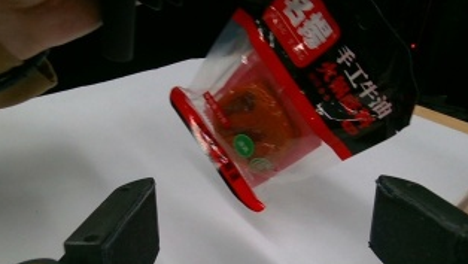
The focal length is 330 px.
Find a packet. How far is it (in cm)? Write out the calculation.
Pixel: (300, 94)
Endpoints: (197, 140), (391, 29)
Size in pixels = √((391 − 197)² + (140 − 29)²) = 224 px
Physical size ≈ 13.5 cm
Distance from the camera = focal length × physical size / size in pixels = 330 × 13.5 / 224 = 19.9 cm
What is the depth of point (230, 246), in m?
0.266
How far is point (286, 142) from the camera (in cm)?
20.6
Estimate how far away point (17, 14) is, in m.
0.227
